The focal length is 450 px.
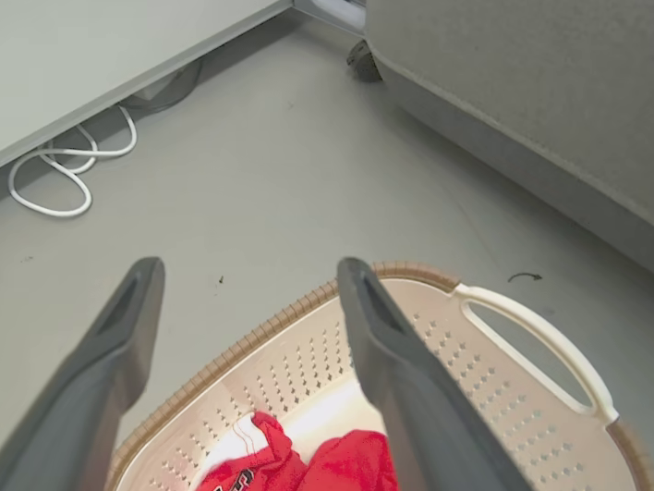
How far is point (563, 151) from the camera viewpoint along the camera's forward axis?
429 mm

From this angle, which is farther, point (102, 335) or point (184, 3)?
point (184, 3)

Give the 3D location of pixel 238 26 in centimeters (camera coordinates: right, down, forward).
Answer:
(-13.4, -33.7, 67.3)

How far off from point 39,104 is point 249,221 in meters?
0.305

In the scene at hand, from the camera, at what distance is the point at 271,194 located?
0.583m

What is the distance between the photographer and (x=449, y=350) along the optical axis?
359 mm

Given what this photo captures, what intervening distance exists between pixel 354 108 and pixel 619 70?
0.370 m

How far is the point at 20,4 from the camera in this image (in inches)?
17.31

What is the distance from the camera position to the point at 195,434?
315 mm

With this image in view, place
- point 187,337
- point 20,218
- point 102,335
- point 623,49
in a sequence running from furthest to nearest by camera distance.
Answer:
point 20,218 > point 187,337 > point 623,49 > point 102,335

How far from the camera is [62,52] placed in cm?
50.2

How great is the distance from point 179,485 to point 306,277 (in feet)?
0.822

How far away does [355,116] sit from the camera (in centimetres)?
66.5

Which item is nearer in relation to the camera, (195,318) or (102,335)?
(102,335)

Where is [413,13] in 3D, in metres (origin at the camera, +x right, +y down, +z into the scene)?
(0.087, -0.237, 0.470)

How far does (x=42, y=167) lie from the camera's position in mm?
608

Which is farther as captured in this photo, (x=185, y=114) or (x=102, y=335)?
(x=185, y=114)

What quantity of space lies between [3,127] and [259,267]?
364mm

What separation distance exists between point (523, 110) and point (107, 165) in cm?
52.4

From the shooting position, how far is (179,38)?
2.006ft

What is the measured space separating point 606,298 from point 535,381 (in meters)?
0.239

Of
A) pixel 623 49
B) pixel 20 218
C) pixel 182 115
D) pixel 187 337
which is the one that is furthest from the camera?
pixel 182 115

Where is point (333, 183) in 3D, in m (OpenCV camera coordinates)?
(0.007, -0.081, 0.594)
